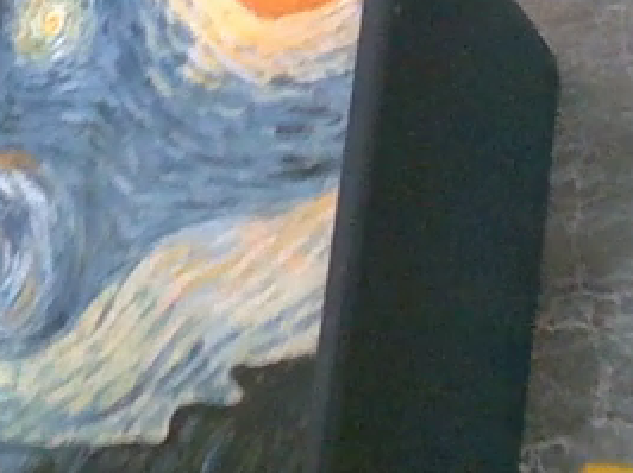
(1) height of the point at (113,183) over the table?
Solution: Its height is 7.4 cm.
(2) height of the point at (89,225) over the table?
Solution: It's 7.4 cm up.
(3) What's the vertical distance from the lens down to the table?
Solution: The camera is at 16.0 cm.
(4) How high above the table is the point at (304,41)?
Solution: Its height is 7.4 cm.
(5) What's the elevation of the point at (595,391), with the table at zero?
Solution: Its height is 0.0 cm.
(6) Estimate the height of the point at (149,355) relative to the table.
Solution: It's 7.4 cm up.
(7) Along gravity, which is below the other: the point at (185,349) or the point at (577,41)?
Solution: It's the point at (577,41).
